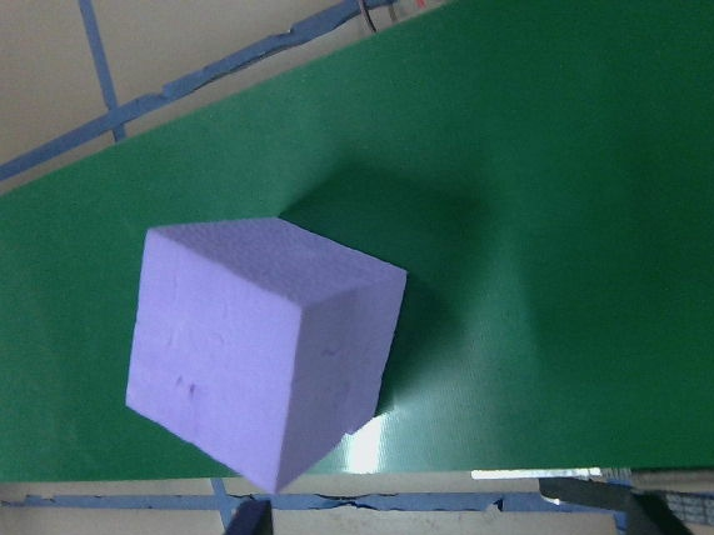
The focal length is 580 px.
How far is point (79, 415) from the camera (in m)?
0.291
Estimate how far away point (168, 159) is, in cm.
23.6
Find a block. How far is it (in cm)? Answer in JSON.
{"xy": [268, 319], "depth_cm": 14.9}
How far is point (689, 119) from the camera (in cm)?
15.6
